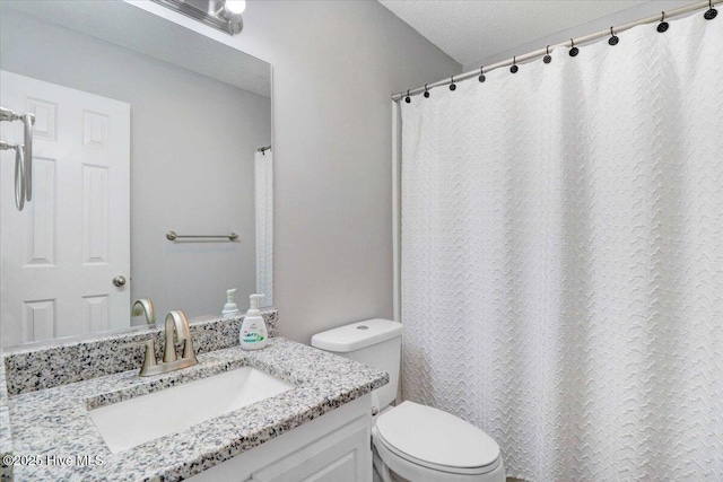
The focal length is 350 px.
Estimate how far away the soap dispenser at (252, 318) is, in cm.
116.3
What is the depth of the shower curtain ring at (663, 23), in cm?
118.0
